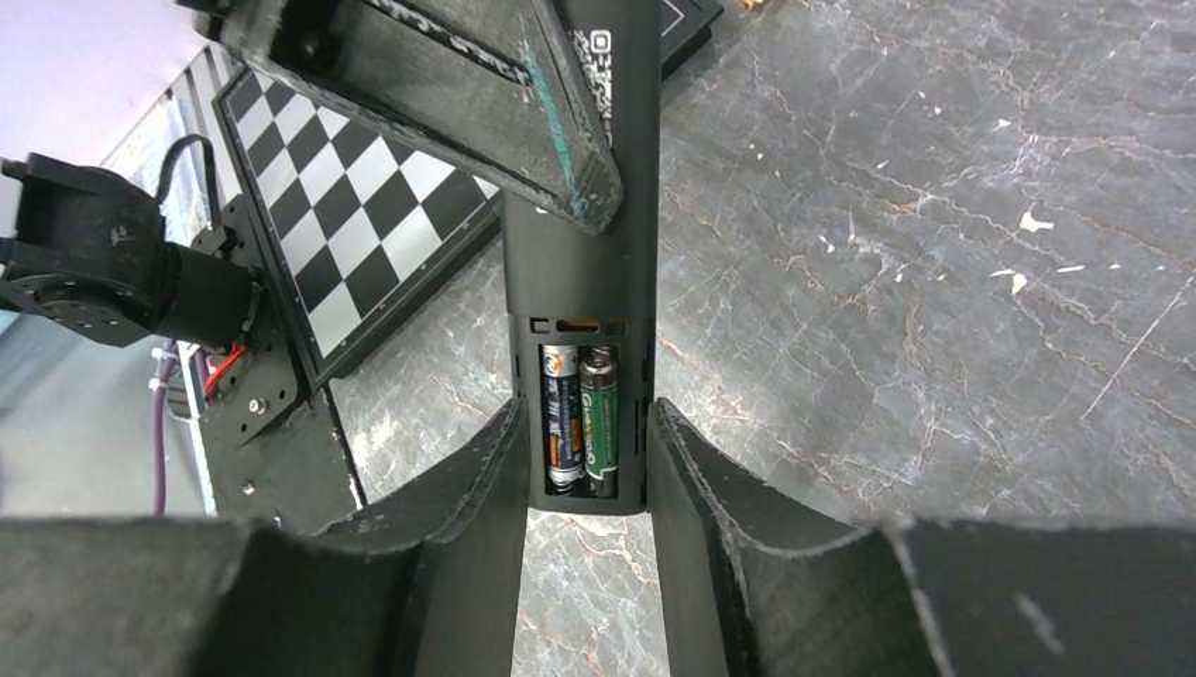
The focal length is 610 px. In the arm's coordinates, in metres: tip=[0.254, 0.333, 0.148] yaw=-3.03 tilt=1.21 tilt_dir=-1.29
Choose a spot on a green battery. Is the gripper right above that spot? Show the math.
Green battery: pixel (600, 370)
Where the gripper would land: (608, 416)
Error right in the picture ≈ 0.000 m
Error up in the picture ≈ 0.011 m
Picture right, in the arm's axes = (cos(yaw), sin(yaw)) = (cos(-3.03), sin(-3.03)) = (-0.994, -0.111)
Picture up, in the arm's axes = (-sin(yaw), cos(yaw)) = (0.111, -0.994)
Move = error right × picture right + error up × picture up = 0.000 × (-0.994, -0.111) + 0.011 × (0.111, -0.994) = (0.001, -0.011) m
Goal = tip + move = (0.254, 0.333) + (0.001, -0.011) = (0.255, 0.322) m
Distance to move = √(0.001² + (-0.011)²) = 0.011 m
Lined up (within 0.02 m)? 0.011 < 0.02, so yes
